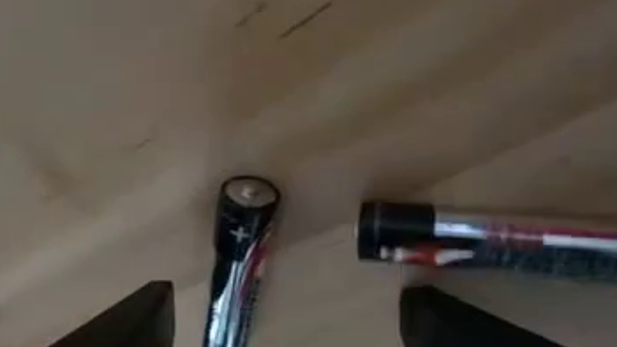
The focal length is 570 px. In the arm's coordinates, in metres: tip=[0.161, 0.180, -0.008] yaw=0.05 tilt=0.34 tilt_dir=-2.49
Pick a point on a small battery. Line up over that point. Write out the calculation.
Small battery: at (251, 194)
Going straight down, the gripper lands at: (293, 296)
Gap right in the image ≈ -0.008 m
Gap up in the image ≈ 0.024 m
Image right, in the arm's axes = (cos(yaw), sin(yaw)) = (cos(0.05), sin(0.05)) = (0.999, 0.050)
Image up, in the arm's axes = (-sin(yaw), cos(yaw)) = (-0.050, 0.999)
Move = gap right · image right + gap up · image up = -0.008 · (0.999, 0.050) + 0.024 · (-0.050, 0.999) = (-0.009, 0.024) m
New position = tip + move = (0.161, 0.180) + (-0.009, 0.024) = (0.152, 0.204) m
Length of the move = √((-0.009)² + 0.024²) = 0.026 m
Lined up before the move (within 0.02 m)? 0.026 ≥ 0.02, so no
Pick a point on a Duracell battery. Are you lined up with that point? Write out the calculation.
Duracell battery: at (591, 249)
Going straight down, the gripper lands at: (293, 296)
Gap right in the image ≈ 0.046 m
Gap up in the image ≈ 0.022 m
Image right, in the arm's axes = (cos(yaw), sin(yaw)) = (cos(0.05), sin(0.05)) = (0.999, 0.050)
Image up, in the arm's axes = (-sin(yaw), cos(yaw)) = (-0.050, 0.999)
Move = gap right · image right + gap up · image up = 0.046 · (0.999, 0.050) + 0.022 · (-0.050, 0.999) = (0.045, 0.024) m
New position = tip + move = (0.161, 0.180) + (0.045, 0.024) = (0.206, 0.204) m
Length of the move = √(0.045² + 0.024²) = 0.051 m
Lined up (within 0.02 m)? 0.051 ≥ 0.02, so no
